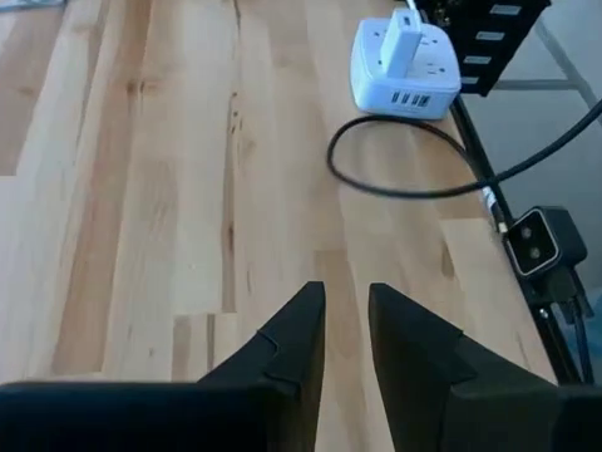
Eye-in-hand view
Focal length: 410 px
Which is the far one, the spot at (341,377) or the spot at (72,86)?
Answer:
The spot at (72,86).
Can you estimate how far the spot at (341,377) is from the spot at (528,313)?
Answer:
16.3 cm.
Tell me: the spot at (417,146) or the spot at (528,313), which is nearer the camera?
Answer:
The spot at (528,313).
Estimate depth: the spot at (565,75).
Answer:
183.5 cm.
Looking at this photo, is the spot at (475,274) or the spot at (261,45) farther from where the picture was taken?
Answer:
The spot at (261,45).
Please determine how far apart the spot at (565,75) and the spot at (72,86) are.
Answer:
211.3 cm.
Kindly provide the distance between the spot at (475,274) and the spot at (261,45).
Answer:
32.6 cm.
